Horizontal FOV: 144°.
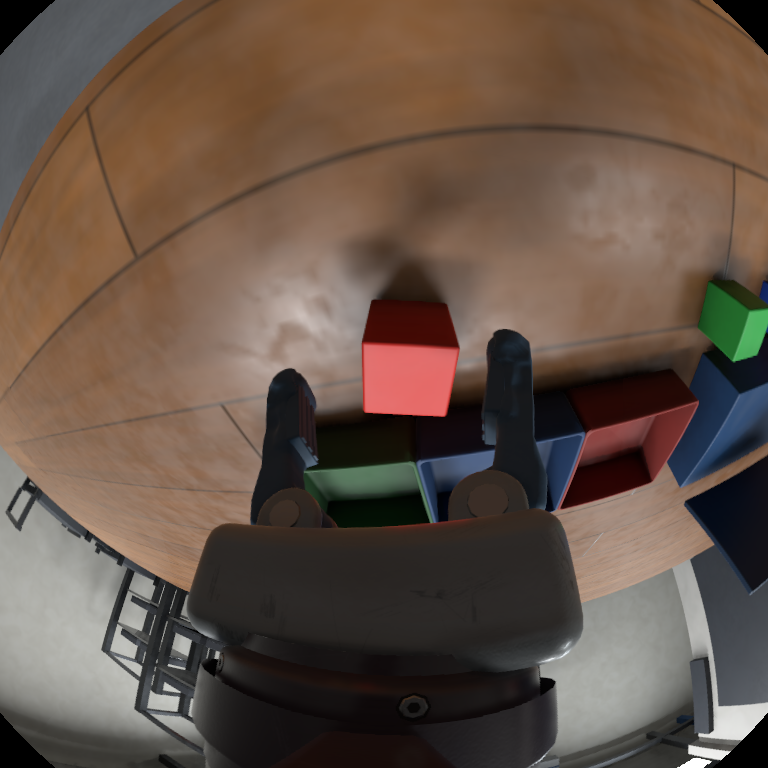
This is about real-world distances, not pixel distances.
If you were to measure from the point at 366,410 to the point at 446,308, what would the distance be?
0.235 feet

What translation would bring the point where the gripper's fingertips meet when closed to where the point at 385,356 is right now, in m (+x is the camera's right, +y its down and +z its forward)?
(-0.004, -0.007, 0.016)

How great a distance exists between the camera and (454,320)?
17.9 cm

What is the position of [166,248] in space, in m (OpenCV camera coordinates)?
(-0.143, -0.089, 0.151)

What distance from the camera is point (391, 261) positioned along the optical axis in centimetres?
15.8

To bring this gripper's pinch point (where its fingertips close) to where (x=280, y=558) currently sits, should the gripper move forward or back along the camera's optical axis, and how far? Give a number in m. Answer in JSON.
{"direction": "back", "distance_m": 0.077}

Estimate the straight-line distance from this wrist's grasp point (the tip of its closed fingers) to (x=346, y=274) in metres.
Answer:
0.075

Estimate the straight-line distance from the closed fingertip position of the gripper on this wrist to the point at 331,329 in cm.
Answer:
8.0

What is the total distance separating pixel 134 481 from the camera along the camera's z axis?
0.379 metres

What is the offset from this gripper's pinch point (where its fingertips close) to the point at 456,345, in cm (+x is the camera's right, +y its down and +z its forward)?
(2.8, -1.2, 1.1)

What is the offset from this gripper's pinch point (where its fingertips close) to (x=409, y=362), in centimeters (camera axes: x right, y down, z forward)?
(0.7, -0.4, 1.7)

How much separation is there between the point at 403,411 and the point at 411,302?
6.2cm

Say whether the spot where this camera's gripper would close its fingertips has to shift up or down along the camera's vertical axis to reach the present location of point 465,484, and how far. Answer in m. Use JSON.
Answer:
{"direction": "down", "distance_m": 0.029}

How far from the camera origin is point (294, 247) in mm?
155

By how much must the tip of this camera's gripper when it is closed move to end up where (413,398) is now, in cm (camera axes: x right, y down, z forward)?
(1.0, 1.3, 3.1)

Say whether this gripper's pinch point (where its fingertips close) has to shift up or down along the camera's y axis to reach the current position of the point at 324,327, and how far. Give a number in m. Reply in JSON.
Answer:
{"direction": "up", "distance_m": 0.030}

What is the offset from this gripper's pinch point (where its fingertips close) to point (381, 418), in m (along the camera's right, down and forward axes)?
(-0.007, 0.033, 0.112)

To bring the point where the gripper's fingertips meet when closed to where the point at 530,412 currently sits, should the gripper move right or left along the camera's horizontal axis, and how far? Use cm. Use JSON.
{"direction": "right", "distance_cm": 3.7}

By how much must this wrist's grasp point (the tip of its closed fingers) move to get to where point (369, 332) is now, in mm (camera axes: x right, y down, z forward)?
(-11, -18, 18)

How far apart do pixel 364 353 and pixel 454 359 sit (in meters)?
0.041
